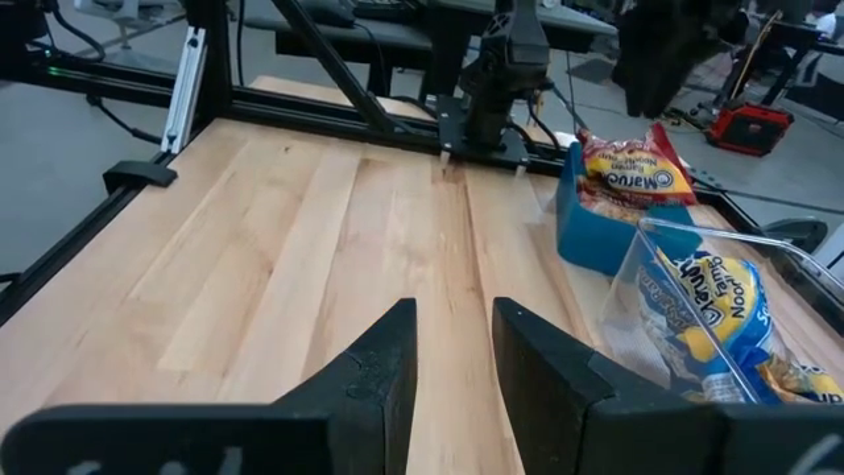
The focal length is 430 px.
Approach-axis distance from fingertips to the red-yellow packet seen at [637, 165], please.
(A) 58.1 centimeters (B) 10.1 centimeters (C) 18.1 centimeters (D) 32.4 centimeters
D
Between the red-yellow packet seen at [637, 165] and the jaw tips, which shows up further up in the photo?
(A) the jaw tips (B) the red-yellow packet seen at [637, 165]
B
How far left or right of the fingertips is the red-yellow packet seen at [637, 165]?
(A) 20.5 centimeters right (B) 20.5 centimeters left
A
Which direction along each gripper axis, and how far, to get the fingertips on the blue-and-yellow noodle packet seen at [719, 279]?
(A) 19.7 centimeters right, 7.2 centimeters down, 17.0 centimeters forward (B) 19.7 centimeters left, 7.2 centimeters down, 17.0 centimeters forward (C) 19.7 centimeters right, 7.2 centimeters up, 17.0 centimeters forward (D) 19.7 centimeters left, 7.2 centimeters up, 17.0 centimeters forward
A
